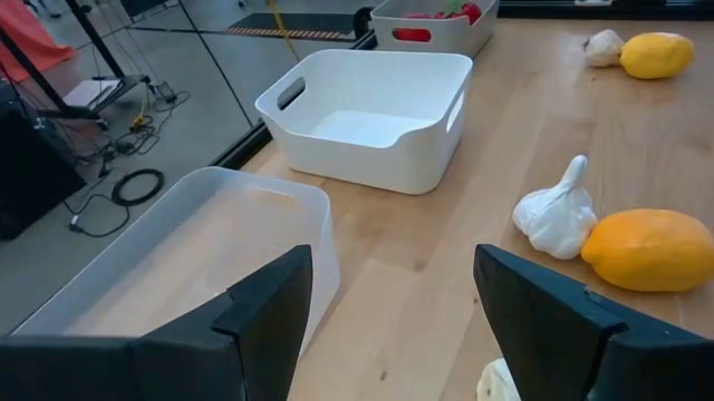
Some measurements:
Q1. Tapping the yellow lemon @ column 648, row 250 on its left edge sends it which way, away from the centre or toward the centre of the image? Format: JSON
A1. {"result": "away from the centre"}

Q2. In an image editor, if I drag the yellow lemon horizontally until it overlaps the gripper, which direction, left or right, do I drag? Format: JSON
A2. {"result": "left"}

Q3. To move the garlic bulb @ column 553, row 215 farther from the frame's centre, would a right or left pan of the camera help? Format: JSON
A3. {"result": "left"}

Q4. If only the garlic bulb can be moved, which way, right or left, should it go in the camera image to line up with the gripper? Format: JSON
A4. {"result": "left"}

